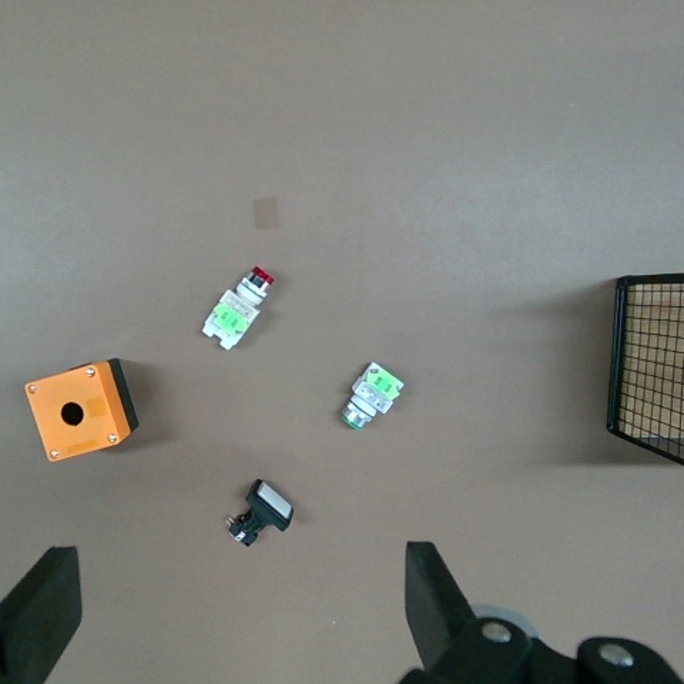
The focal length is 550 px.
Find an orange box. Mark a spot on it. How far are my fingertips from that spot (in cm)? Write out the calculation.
Where the fingertips would meet: pixel (246, 557), depth ≈ 16.4 cm
Orange box: pixel (84, 413), depth ≈ 49.5 cm
Ahead = object depth − fingertip depth = 49.5 − 16.4 = 33.1 cm
Right of the fingertips ≈ -16.6 cm
Down from the fingertips ≈ -0.3 cm
Distance = √(ahead² + right² + down²) = √(33.1² + (-16.6)² + (-0.3)²) = 37.0 cm
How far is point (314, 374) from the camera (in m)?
0.558
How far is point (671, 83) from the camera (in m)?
0.519
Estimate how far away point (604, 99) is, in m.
0.522
